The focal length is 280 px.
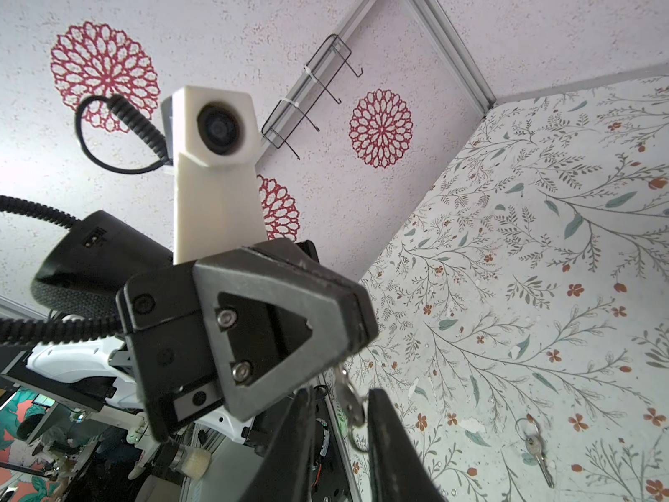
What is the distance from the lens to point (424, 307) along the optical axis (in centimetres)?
49.2

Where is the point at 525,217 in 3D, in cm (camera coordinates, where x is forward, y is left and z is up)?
(43.2, -30.1, 5.0)

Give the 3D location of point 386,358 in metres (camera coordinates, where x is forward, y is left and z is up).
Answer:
(0.497, -0.092, -0.177)

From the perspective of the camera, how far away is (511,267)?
40.5 centimetres

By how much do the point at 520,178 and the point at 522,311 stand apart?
24.1 cm

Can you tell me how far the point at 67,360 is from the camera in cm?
31.0

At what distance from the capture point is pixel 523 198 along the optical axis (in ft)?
1.487

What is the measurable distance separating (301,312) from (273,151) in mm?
608

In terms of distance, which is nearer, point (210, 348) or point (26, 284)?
point (210, 348)

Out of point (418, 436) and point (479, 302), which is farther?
point (479, 302)

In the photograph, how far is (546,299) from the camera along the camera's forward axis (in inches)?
13.59

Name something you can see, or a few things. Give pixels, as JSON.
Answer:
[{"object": "key", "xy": [346, 400]}]

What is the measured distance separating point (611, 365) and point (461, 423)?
167mm

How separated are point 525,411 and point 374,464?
319mm

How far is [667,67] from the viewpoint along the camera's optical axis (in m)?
0.385

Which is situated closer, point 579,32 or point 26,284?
point 579,32

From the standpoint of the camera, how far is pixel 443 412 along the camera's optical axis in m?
0.370

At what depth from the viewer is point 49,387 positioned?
35.5cm
